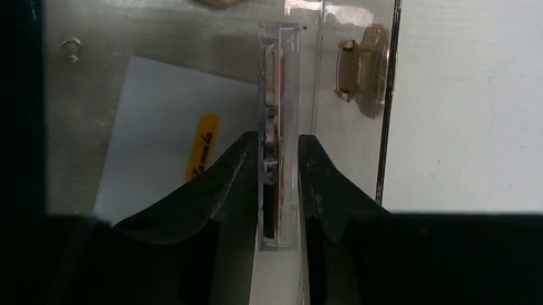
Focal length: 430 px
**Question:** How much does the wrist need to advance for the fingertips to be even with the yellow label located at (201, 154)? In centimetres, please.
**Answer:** 2.4cm.

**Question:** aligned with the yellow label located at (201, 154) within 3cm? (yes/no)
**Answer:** No.

